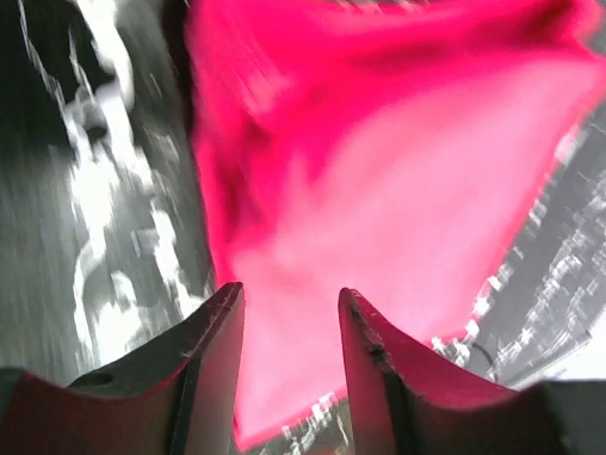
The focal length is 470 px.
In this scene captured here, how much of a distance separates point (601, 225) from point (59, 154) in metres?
0.521

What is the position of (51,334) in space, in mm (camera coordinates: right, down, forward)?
(-101, 43, 184)

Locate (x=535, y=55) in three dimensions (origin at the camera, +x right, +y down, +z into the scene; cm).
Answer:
(10.2, -7.6, 20.5)

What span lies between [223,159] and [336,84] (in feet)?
0.174

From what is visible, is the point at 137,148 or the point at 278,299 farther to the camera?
the point at 278,299

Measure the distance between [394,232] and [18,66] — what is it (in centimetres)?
17.1

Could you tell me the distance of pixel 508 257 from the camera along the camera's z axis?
397 millimetres

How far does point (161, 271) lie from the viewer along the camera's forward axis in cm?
19.8

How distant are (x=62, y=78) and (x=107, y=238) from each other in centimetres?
6.1

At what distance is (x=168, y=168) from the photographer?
17.4cm

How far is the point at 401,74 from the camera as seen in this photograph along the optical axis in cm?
19.1

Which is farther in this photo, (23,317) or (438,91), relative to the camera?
(438,91)

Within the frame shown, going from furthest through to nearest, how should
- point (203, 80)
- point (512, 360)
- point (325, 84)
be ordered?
point (512, 360)
point (325, 84)
point (203, 80)

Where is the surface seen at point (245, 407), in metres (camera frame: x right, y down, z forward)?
(-0.033, 0.101, 0.259)

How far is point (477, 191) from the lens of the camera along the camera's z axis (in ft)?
0.803

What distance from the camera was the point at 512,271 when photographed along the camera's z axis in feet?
1.371

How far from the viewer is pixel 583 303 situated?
0.629 metres

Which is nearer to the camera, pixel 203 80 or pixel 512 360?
pixel 203 80

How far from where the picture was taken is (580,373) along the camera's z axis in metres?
0.815

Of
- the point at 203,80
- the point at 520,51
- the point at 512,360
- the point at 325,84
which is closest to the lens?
the point at 203,80

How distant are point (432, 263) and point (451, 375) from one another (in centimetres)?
19.9

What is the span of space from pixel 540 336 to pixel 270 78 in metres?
0.568

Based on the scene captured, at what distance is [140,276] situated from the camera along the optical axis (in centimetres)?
19.3
